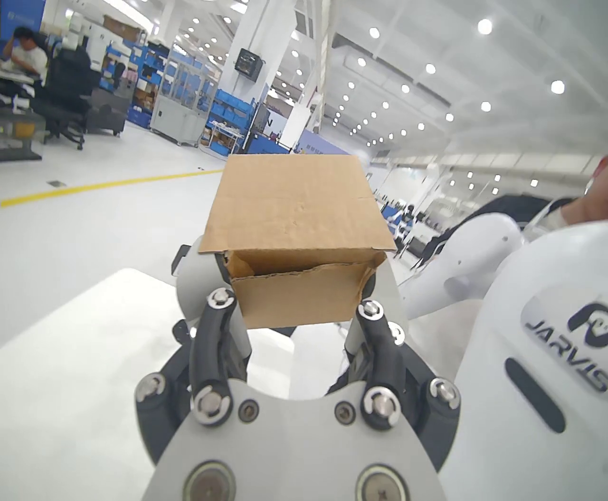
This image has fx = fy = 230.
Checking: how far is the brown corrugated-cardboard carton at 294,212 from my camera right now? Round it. 0.1m
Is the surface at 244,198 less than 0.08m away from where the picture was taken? no
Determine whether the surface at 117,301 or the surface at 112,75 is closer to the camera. the surface at 117,301
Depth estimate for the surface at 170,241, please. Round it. 2.1m
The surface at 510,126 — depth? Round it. 6.2m
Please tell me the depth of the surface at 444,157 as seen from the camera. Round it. 8.0m
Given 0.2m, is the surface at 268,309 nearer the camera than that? yes
